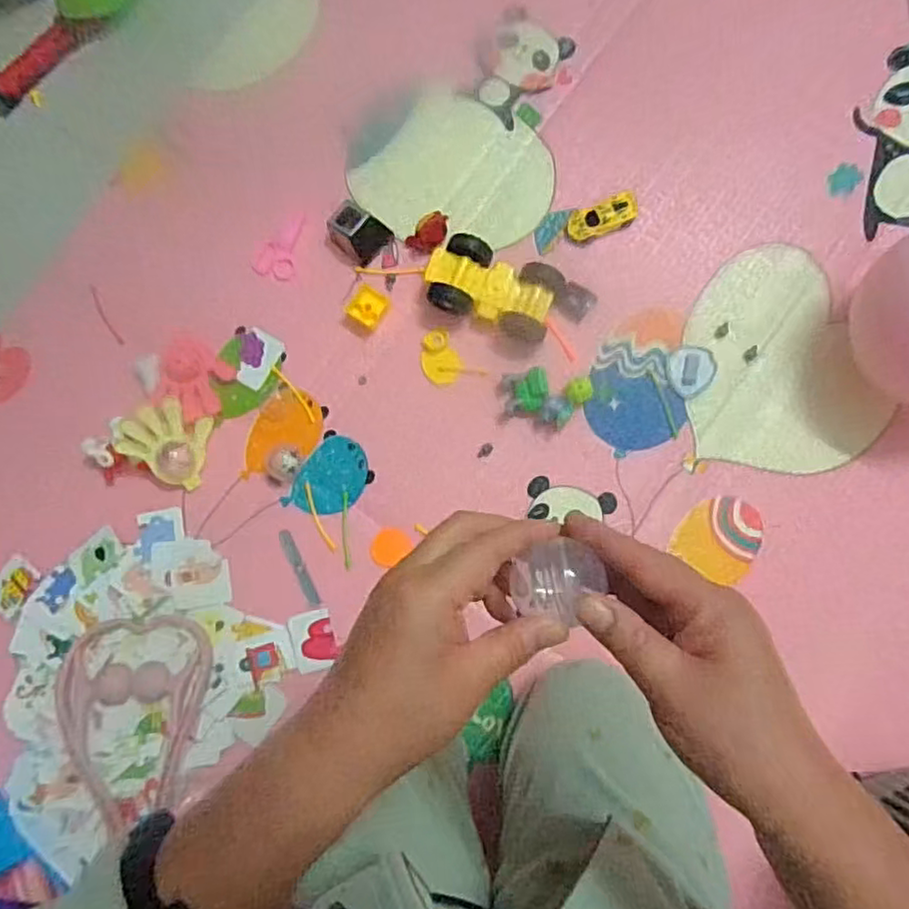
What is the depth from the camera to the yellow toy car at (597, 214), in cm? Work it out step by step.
Edges: (564, 233), (638, 204)
Actual size parallel to the image plane: about 9.4 cm
Size in the image = sqrt((638 - 564)^2 + (233 - 204)^2) = 79 px
Focal length: about 650 px
Depth = focal length * actual size / size in the image = 650 * 9.4 / 79 = 77.3 cm
